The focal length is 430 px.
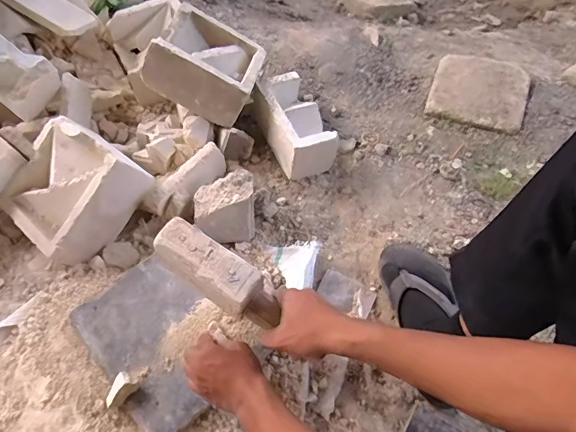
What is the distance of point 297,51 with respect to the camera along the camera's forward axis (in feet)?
3.503

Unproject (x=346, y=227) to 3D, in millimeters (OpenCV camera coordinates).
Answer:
(114, 23, 833)

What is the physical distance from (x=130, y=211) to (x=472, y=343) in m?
0.604

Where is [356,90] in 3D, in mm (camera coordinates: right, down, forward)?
(164, -301, 1038)

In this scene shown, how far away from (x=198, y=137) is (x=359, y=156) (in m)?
0.335

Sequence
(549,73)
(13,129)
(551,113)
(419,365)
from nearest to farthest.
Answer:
(419,365) → (13,129) → (551,113) → (549,73)

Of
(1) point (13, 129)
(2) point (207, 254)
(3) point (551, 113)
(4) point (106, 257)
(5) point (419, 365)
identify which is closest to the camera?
(5) point (419, 365)

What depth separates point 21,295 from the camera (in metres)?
0.710

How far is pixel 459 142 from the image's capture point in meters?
0.935

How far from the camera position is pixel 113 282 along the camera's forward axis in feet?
2.304

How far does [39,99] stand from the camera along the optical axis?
2.621 ft

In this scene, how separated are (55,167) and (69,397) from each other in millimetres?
396

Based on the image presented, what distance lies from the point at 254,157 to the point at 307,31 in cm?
48.2

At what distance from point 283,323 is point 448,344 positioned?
0.615 feet

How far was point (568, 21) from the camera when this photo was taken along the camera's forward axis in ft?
4.207

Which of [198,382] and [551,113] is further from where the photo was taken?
[551,113]

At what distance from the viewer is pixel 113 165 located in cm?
68.8

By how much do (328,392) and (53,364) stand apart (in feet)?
1.342

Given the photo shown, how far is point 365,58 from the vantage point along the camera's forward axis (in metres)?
1.110

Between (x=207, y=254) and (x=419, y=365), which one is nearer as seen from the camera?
(x=419, y=365)

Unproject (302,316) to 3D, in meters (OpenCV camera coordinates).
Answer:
(0.017, 0.118, 0.494)

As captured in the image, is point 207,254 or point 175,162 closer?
point 207,254

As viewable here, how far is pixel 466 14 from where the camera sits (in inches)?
59.54
